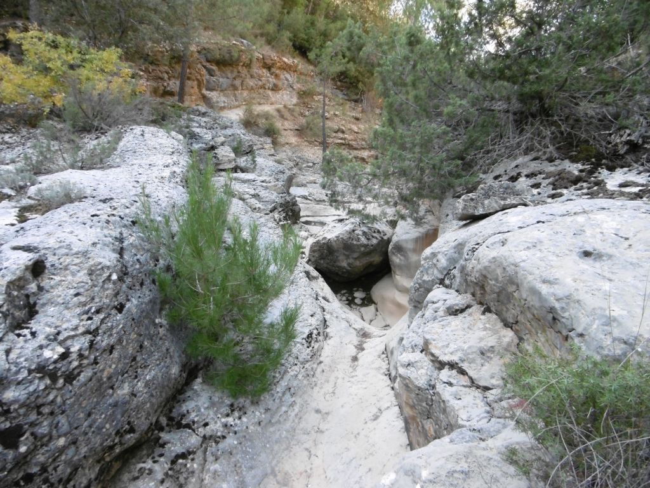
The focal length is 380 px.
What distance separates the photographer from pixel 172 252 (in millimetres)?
2930

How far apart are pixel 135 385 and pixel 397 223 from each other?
540cm

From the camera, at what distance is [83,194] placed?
323 cm

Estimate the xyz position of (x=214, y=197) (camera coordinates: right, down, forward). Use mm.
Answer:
(-854, -362, 2939)

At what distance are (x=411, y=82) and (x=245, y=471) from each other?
5196mm

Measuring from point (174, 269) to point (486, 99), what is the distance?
171 inches

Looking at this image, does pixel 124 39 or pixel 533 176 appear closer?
pixel 533 176

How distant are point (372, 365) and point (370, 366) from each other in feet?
0.10

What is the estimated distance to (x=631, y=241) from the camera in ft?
7.45

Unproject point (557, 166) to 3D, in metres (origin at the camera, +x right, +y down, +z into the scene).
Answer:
(2.61, -0.87, 4.26)

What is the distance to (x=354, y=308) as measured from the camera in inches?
247

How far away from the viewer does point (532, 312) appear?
2.24 metres

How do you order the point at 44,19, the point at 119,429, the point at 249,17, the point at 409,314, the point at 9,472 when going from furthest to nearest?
the point at 249,17
the point at 44,19
the point at 409,314
the point at 119,429
the point at 9,472

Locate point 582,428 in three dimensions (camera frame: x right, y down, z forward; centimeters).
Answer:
(90, 64, 133)

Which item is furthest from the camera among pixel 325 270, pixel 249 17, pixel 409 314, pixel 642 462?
pixel 249 17

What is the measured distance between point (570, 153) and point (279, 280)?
143 inches

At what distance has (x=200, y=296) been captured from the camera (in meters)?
2.88

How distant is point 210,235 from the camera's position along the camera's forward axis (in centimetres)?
279

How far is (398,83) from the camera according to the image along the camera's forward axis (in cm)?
593

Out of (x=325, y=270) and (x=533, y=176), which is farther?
(x=325, y=270)

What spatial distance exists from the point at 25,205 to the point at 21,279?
4.61 ft

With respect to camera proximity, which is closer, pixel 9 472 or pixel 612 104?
pixel 9 472

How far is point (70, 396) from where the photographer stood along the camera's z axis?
212cm
